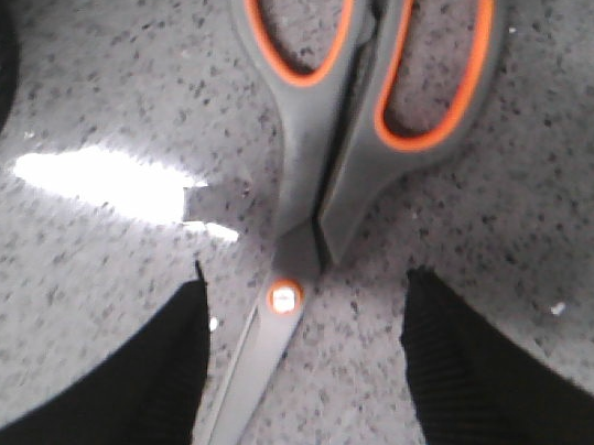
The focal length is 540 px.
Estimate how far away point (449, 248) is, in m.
0.168
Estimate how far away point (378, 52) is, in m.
0.150
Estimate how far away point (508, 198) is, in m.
0.165
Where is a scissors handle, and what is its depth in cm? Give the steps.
Pixel: (376, 156)
Opposite edges: (368, 77), (481, 107)
Span in the image = √((481 − 368)² + (107 − 77)²) = 117 px
Real span ≈ 3.3 cm
Distance from the camera = focal length × real span / span in the image = 540 × 3.3 / 117 = 15.2 cm
